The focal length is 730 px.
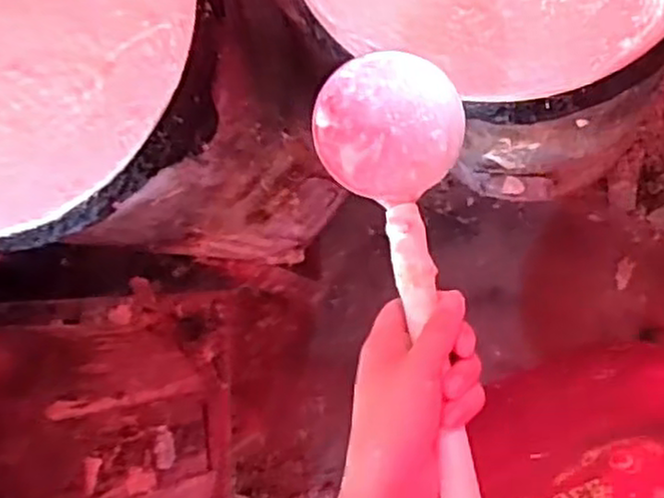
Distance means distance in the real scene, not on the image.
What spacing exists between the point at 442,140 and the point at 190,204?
399 millimetres

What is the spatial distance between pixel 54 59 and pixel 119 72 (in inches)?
2.21

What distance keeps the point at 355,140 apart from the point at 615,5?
244 mm

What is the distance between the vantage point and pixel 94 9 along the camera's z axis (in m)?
0.672

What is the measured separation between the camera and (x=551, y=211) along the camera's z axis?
4.434ft

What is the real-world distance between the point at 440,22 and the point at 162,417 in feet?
2.053

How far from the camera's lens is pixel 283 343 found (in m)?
1.609

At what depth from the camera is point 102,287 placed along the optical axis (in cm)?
163.3

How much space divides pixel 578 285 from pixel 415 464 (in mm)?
1072

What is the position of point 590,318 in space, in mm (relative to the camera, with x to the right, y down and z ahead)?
(496, 134, 1343)

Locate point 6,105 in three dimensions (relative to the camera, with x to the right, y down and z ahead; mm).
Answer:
(-267, -125, 690)

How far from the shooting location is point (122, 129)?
65.4cm

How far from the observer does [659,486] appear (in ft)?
1.396

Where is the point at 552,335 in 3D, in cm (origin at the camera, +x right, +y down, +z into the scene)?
(43.0, 16.8, 137.5)

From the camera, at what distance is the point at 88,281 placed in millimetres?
1622

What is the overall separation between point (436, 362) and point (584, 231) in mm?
1040

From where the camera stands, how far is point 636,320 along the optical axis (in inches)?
51.22

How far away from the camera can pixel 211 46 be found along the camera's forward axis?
2.166ft
